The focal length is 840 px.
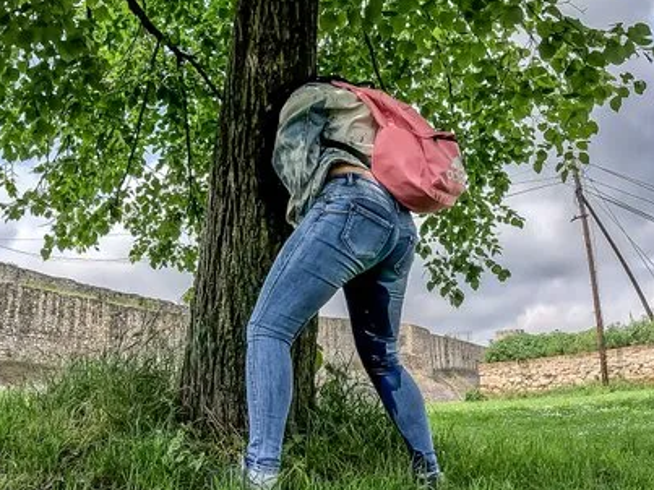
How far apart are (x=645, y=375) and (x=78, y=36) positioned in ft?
89.9

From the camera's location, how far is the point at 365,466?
3620mm

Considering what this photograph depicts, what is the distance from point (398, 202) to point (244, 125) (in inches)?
46.4

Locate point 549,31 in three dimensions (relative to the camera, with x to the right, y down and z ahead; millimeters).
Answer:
(1332, -1279, 5025)

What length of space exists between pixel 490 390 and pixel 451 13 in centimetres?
2870

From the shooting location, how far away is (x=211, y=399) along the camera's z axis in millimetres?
3821

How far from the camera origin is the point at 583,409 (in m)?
16.0

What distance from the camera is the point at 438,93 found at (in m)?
8.25

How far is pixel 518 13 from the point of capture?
4.81 m

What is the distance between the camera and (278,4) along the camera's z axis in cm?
422

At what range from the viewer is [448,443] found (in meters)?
4.53

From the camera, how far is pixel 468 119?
26.5 ft

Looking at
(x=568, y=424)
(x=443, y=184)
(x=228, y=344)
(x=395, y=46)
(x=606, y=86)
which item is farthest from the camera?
(x=568, y=424)

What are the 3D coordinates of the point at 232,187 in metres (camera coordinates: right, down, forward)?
(-0.45, -0.28, 4.00)

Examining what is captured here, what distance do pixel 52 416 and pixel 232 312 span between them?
0.90 metres

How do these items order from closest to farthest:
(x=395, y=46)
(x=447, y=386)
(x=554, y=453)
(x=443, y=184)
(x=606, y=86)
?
(x=443, y=184)
(x=554, y=453)
(x=606, y=86)
(x=395, y=46)
(x=447, y=386)

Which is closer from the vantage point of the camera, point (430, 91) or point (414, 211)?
point (414, 211)

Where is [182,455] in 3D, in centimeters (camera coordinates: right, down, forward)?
(-54, 79, 317)

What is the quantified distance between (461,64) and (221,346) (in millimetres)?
3537

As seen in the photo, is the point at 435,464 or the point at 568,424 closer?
the point at 435,464

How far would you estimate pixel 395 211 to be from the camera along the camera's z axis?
10.3 ft

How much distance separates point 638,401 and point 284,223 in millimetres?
14614
